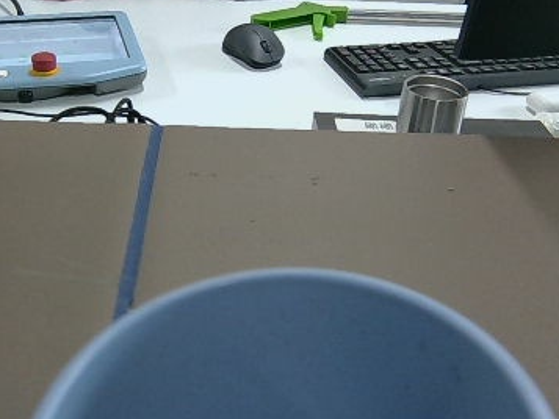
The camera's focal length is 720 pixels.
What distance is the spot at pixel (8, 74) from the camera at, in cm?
82.3cm.
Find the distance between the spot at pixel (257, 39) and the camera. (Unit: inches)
Around 38.5in.
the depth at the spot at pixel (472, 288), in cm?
Somewhere near 45.3cm.
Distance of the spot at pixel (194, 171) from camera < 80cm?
yep
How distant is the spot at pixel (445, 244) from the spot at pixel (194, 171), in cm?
It's about 18.7cm.
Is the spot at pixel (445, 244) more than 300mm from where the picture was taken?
yep
